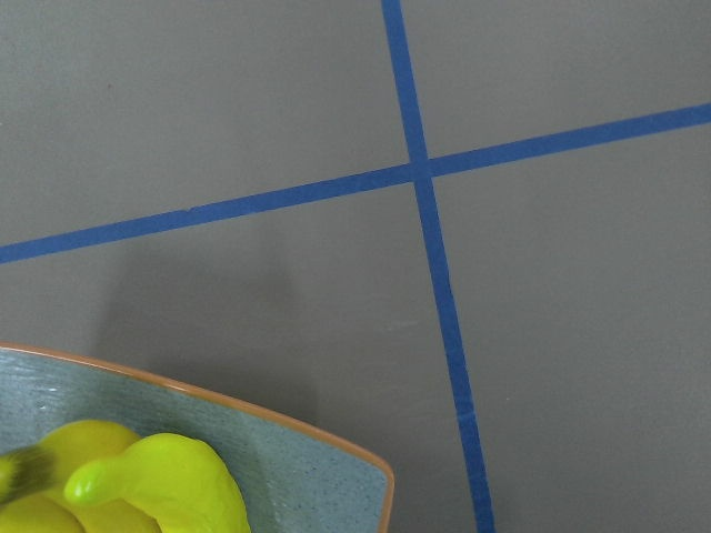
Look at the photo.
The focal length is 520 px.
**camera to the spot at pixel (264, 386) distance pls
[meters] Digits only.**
0.297

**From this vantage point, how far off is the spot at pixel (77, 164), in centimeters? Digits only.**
30.1

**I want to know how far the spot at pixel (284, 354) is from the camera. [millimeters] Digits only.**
295

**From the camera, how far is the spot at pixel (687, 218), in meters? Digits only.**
0.272

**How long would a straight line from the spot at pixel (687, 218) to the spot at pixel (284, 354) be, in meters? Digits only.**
0.230

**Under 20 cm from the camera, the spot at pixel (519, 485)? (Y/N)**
N

